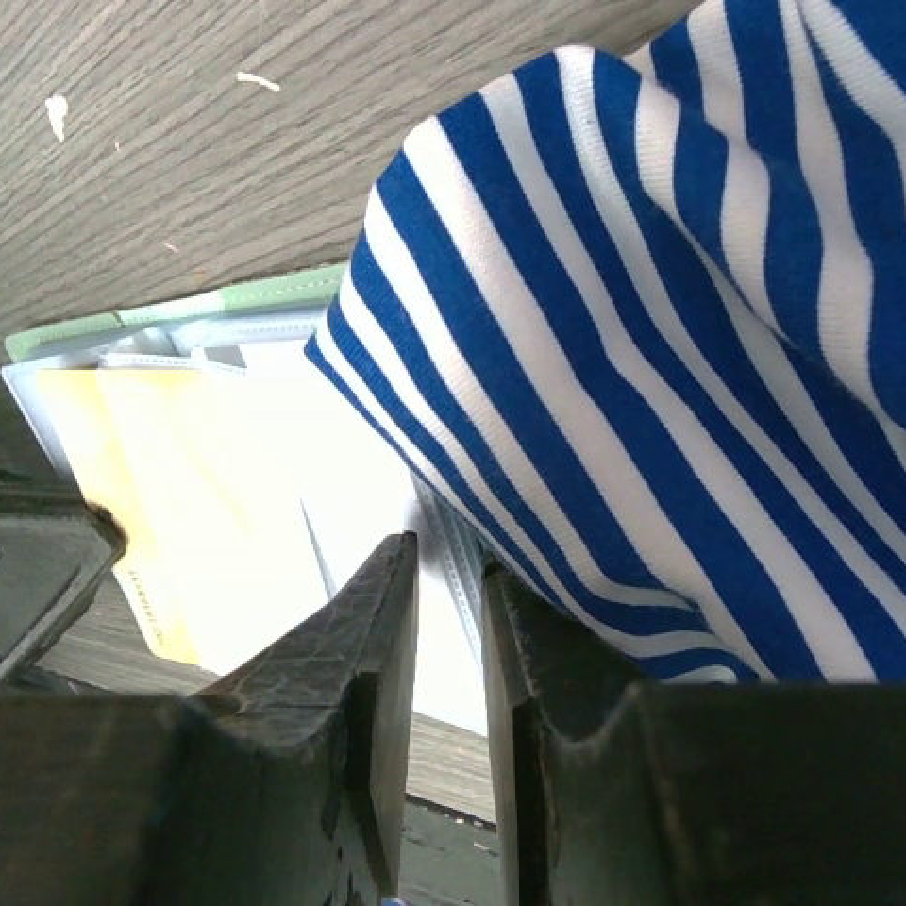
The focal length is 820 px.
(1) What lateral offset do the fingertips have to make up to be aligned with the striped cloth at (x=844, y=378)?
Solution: Right by 3.9 cm
